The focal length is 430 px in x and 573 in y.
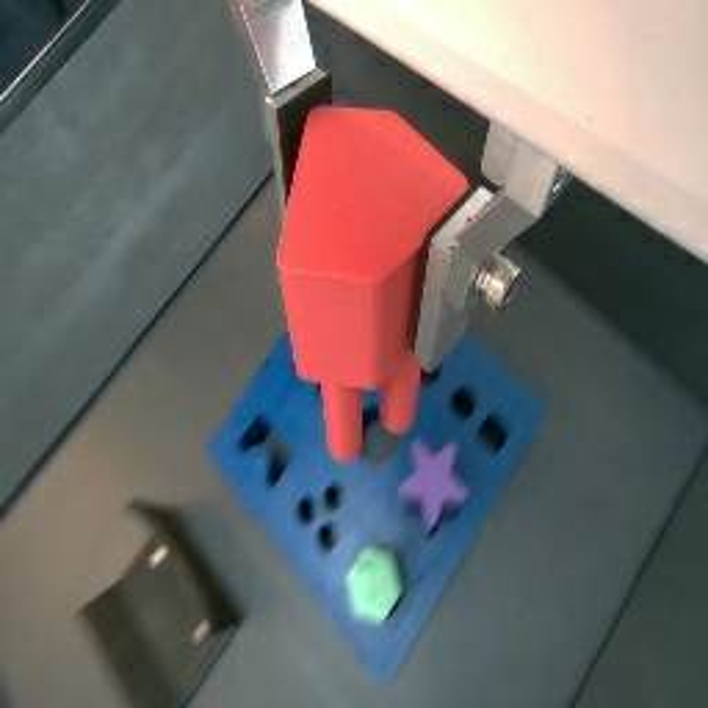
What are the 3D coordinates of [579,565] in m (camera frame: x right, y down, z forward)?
(0.215, 0.146, 0.393)

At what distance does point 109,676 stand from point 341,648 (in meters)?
0.218

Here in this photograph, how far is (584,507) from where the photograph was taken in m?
0.405

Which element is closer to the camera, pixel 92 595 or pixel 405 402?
pixel 405 402

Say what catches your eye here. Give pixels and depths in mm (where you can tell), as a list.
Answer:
- green peg (377, 579): 325 mm
- blue board (264, 443)
- purple star post (435, 479): 288 mm
- dark fixture (156, 609): 437 mm

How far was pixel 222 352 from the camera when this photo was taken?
50.5 centimetres

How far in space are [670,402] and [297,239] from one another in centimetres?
45.0

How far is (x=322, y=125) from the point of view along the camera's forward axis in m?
0.133

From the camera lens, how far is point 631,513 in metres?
0.397

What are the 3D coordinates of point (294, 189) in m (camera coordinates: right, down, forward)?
(-0.014, -0.035, 0.121)

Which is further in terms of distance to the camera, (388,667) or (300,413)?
(300,413)

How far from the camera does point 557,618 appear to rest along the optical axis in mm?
386

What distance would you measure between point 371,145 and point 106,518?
48.1 centimetres

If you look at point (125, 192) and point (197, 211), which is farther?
point (197, 211)

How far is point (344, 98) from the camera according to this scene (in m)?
0.565

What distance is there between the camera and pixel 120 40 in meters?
0.469

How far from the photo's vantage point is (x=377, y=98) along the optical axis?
0.523 meters

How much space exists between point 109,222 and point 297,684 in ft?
1.388
